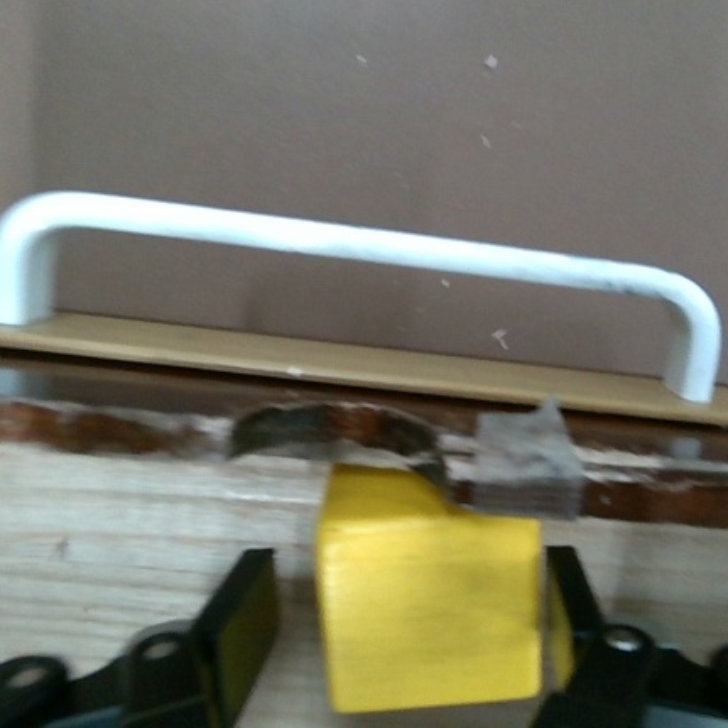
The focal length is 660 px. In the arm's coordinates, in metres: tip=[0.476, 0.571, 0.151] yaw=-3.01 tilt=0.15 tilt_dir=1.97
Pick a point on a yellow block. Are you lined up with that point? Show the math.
Yellow block: at (428, 585)
Where the gripper would land: (410, 573)
Error right in the picture ≈ 0.004 m
Error up in the picture ≈ 0.016 m
Picture right, in the arm's axes = (cos(yaw), sin(yaw)) = (cos(-3.01), sin(-3.01)) = (-0.991, -0.131)
Picture up, in the arm's axes = (-sin(yaw), cos(yaw)) = (0.131, -0.991)
Move = error right × picture right + error up × picture up = 0.004 × (-0.991, -0.131) + 0.016 × (0.131, -0.991) = (-0.002, -0.016) m
Goal = tip + move = (0.476, 0.571) + (-0.002, -0.016) = (0.474, 0.555) m
Length of the move = √((-0.002)² + (-0.016)²) = 0.016 m
Lined up (within 0.02 m)? 0.016 < 0.02, so yes
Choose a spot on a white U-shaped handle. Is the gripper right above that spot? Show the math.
White U-shaped handle: at (22, 247)
Where the gripper would land: (410, 573)
Error right in the picture ≈ -0.080 m
Error up in the picture ≈ 0.084 m
Picture right, in the arm's axes = (cos(yaw), sin(yaw)) = (cos(-3.01), sin(-3.01)) = (-0.991, -0.131)
Picture up, in the arm's axes = (-sin(yaw), cos(yaw)) = (0.131, -0.991)
Move = error right × picture right + error up × picture up = -0.080 × (-0.991, -0.131) + 0.084 × (0.131, -0.991) = (0.090, -0.073) m
Goal = tip + move = (0.476, 0.571) + (0.090, -0.073) = (0.566, 0.498) m
Length of the move = √(0.090² + (-0.073)²) = 0.116 m
Lined up (within 0.02 m)? 0.116 ≥ 0.02, so no
